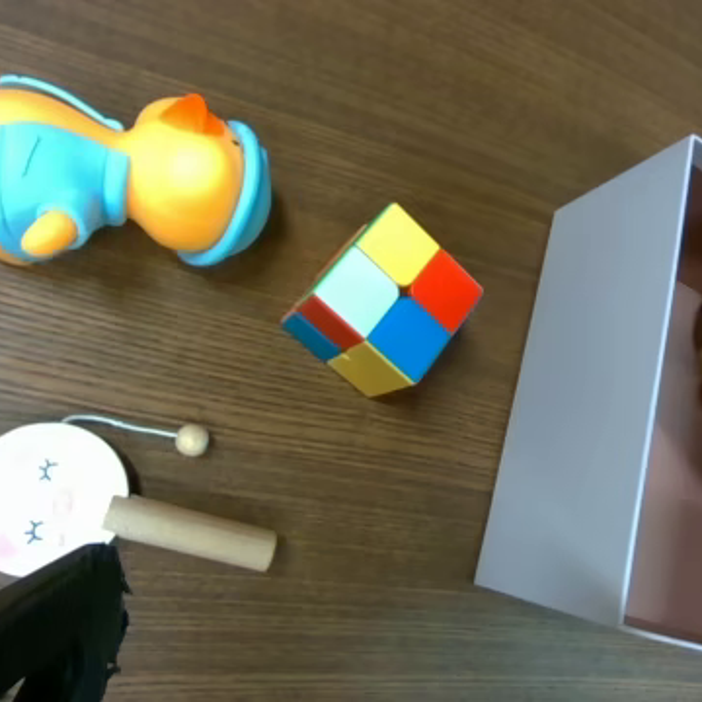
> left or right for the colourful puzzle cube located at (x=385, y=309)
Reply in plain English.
Pretty sure it's left.
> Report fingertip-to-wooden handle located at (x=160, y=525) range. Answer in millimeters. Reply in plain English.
approx 154 mm
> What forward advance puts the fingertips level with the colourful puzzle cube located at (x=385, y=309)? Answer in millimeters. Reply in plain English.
The colourful puzzle cube located at (x=385, y=309): 142 mm.
